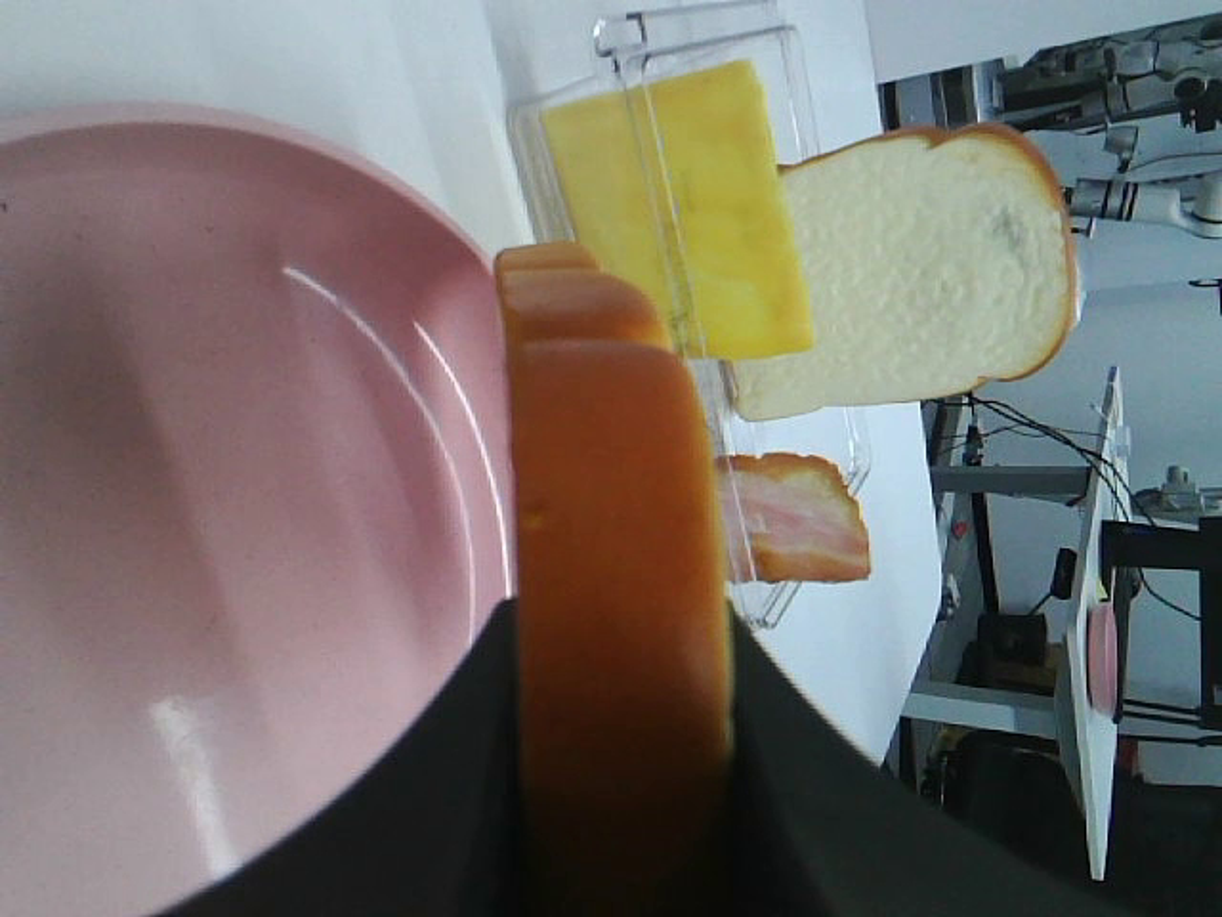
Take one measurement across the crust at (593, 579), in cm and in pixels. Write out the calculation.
Actual span ≈ 1.8 cm
Edges: (519, 583), (723, 574)
Apparent span = √((723 - 519)² + (583 - 574)²) = 204 px
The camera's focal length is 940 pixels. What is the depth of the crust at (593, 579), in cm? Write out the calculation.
Distance from the camera = focal length · actual span / apparent span = 940 · 1.8 / 204 = 8.3 cm
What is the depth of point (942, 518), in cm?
340.4
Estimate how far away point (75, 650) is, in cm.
16.9
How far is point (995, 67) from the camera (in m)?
3.170
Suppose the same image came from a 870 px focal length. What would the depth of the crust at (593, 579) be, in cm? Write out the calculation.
Distance from the camera = focal length · actual span / apparent span = 870 · 1.8 / 204 = 7.7 cm
